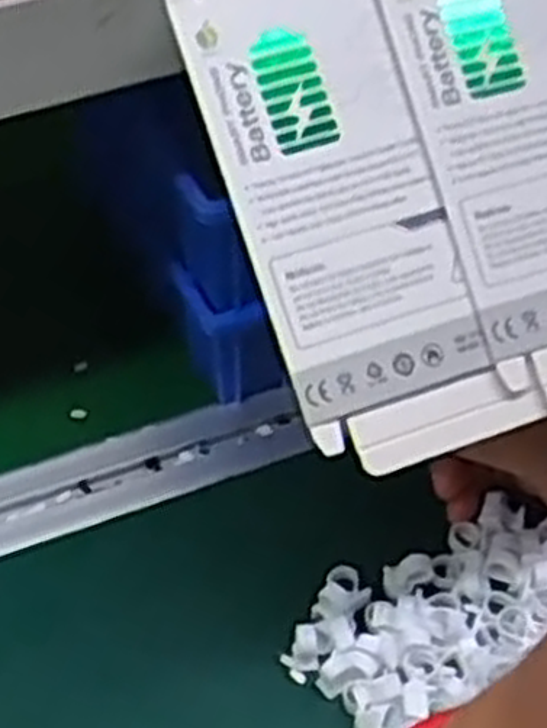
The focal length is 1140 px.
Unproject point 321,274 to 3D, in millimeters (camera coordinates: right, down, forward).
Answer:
(14, -27, 350)

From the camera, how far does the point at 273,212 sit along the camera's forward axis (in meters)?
0.350

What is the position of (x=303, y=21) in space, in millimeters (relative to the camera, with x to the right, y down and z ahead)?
(9, -104, 358)

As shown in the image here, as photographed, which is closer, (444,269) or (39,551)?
(444,269)

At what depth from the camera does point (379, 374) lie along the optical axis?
1.148 feet

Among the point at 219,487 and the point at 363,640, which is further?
the point at 219,487

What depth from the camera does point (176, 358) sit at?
0.515 meters

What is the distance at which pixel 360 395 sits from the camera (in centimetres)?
34.8

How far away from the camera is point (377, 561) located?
448 millimetres

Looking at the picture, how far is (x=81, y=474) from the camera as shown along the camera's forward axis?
0.492 metres

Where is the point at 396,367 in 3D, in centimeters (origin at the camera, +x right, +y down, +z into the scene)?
(3.8, 0.1, 35.2)

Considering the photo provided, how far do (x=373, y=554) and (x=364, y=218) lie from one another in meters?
0.152

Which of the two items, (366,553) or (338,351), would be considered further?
(366,553)

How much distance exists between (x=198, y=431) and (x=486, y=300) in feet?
0.620

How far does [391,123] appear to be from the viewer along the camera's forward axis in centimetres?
36.2

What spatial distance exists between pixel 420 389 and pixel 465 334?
22mm

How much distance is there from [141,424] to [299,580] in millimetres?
119

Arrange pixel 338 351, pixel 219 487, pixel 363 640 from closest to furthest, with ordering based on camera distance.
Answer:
pixel 338 351 < pixel 363 640 < pixel 219 487

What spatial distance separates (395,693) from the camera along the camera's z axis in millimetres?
404

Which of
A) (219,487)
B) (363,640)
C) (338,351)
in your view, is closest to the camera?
(338,351)

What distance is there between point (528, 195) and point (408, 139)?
0.042 metres

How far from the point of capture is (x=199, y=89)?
1.143 feet

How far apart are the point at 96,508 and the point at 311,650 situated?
0.119m
